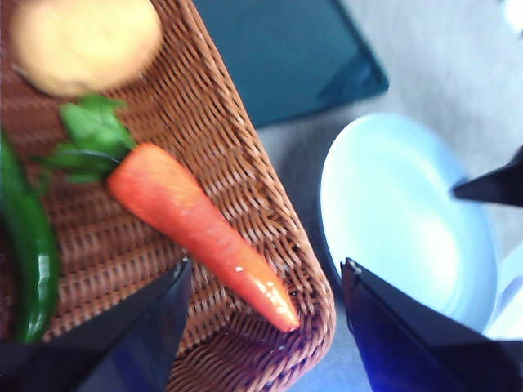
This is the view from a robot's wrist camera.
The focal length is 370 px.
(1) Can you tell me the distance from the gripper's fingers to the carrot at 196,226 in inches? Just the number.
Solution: 4.0
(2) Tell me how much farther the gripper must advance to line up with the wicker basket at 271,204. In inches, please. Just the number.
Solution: 4.5
